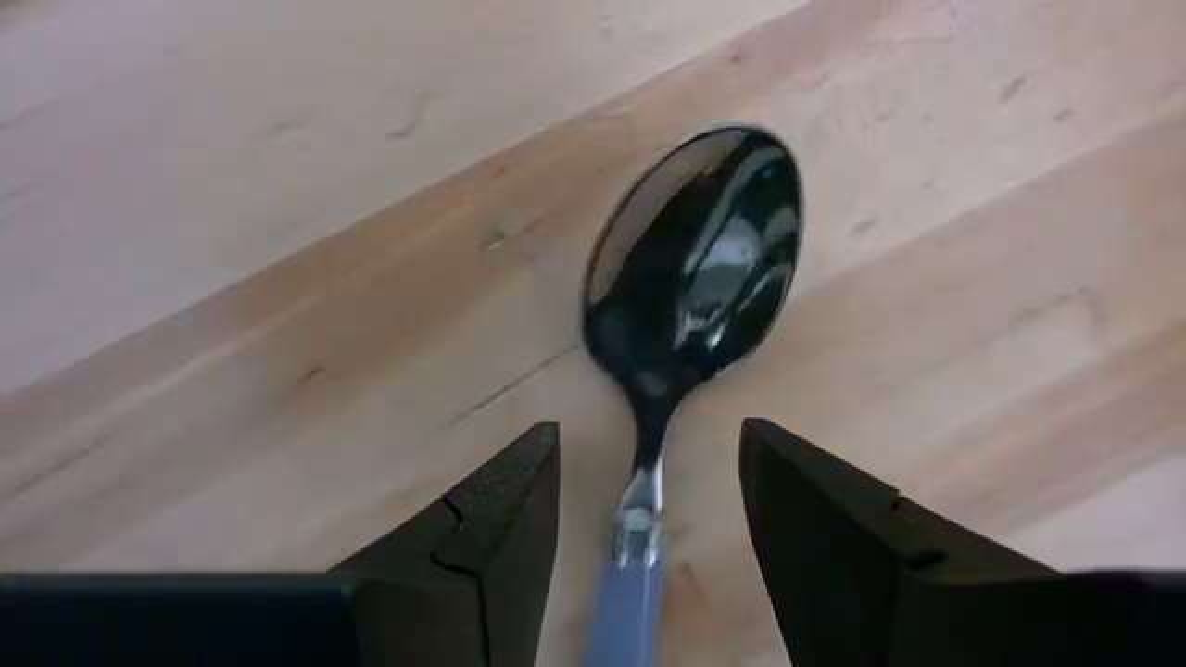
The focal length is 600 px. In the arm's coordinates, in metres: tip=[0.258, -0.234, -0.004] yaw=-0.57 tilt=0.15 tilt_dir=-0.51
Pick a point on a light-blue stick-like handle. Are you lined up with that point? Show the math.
Light-blue stick-like handle: at (623, 627)
Where the gripper would land: (651, 437)
Error right in the picture ≈ -0.006 m
Error up in the picture ≈ -0.043 m
Picture right, in the arm's axes = (cos(yaw), sin(yaw)) = (cos(-0.57), sin(-0.57)) = (0.842, -0.540)
Picture up, in the arm's axes = (-sin(yaw), cos(yaw)) = (0.540, 0.842)
Move = error right × picture right + error up × picture up = -0.006 × (0.842, -0.540) + (-0.043) × (0.540, 0.842) = (-0.028, -0.033) m
Goal = tip + move = (0.258, -0.234) + (-0.028, -0.033) = (0.230, -0.267) m
Distance to move = √((-0.028)² + (-0.033)²) = 0.043 m
Lined up (within 0.02 m)? 0.043 ≥ 0.02, so no
